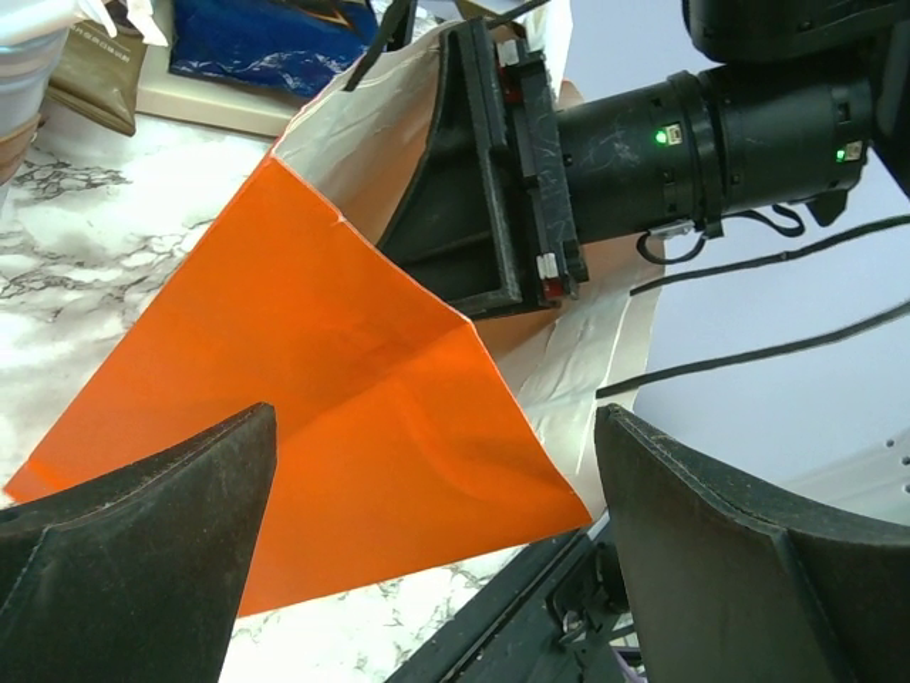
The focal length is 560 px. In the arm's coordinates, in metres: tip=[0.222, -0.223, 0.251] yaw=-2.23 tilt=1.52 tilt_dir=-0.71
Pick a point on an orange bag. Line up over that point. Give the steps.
Orange bag: pixel (361, 423)
Going straight down, the gripper lands at: (137, 576)
Error right in the image ≈ -0.007 m, ignoring height (the point only appears right of the landing spot because of the viewpoint)
Error up in the image ≈ 0.004 m
Image right, in the arm's axes = (cos(yaw), sin(yaw)) = (cos(-2.23), sin(-2.23)) = (-0.612, -0.790)
Image up, in the arm's axes = (-sin(yaw), cos(yaw)) = (0.790, -0.612)
Move = error right × image right + error up × image up = -0.007 × (-0.612, -0.790) + 0.004 × (0.790, -0.612) = (0.007, 0.003) m
New position = tip + move = (0.222, -0.223) + (0.007, 0.003) = (0.229, -0.220) m
Distance to move = √(0.007² + 0.003²) = 0.008 m
Lined up before the move (within 0.02 m)? 0.008 < 0.02, so yes
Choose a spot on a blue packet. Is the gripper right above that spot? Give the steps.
Blue packet: pixel (289, 46)
Going straight down, the gripper lands at: (137, 576)
Error right in the image ≈ -0.035 m, ignoring height (the point only appears right of the landing spot because of the viewpoint)
Error up in the image ≈ 0.384 m
Image right, in the arm's axes = (cos(yaw), sin(yaw)) = (cos(-2.23), sin(-2.23)) = (-0.612, -0.790)
Image up, in the arm's axes = (-sin(yaw), cos(yaw)) = (0.790, -0.612)
Move = error right × image right + error up × image up = -0.035 × (-0.612, -0.790) + 0.384 × (0.790, -0.612) = (0.325, -0.207) m
New position = tip + move = (0.222, -0.223) + (0.325, -0.207) = (0.547, -0.430) m
Distance to move = √(0.325² + (-0.207)²) = 0.385 m
Lined up (within 0.02 m)? 0.385 ≥ 0.02, so no
